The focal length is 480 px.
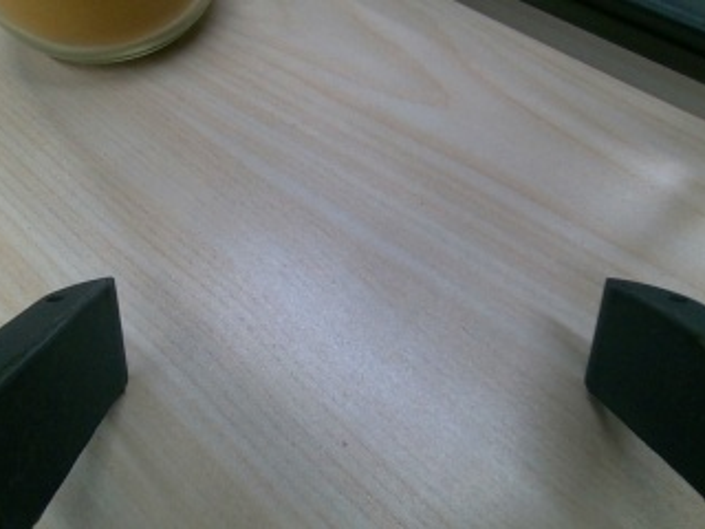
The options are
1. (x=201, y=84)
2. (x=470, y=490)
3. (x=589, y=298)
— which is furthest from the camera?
(x=201, y=84)

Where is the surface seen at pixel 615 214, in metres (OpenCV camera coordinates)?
(0.080, -0.015, 0.154)

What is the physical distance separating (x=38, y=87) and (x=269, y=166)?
8.9cm

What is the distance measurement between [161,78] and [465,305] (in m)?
0.129

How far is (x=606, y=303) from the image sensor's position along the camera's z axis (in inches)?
3.75

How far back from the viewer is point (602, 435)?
122 millimetres

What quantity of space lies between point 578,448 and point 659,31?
0.145 metres

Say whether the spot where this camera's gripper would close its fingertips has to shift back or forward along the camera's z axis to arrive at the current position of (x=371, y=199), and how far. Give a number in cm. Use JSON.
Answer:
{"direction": "forward", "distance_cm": 3.5}

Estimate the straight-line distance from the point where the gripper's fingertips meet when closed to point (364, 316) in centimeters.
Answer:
1.9

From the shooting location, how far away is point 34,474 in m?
0.062

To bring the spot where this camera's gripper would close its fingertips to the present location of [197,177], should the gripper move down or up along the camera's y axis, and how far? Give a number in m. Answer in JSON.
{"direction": "up", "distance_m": 0.036}

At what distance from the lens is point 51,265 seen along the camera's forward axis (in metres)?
0.127

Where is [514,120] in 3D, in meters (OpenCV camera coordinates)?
(0.055, -0.050, 0.169)

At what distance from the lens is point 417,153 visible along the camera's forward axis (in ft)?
0.520

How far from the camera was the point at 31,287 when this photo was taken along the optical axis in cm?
12.4

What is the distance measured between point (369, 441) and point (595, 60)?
16.3 cm

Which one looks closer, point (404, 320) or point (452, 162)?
point (404, 320)

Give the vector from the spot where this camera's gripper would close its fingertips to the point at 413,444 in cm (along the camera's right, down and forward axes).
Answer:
(1.5, 3.4, 0.3)

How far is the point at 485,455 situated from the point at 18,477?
96mm

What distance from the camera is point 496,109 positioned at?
0.171 metres

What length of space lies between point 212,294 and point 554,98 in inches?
5.39

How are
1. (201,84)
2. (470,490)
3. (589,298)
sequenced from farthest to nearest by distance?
(201,84)
(589,298)
(470,490)

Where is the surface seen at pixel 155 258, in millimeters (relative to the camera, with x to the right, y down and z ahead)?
(-56, -2, 132)

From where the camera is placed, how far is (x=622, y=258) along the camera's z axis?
0.147 m

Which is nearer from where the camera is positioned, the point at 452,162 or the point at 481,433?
the point at 481,433

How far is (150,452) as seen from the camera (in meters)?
0.108
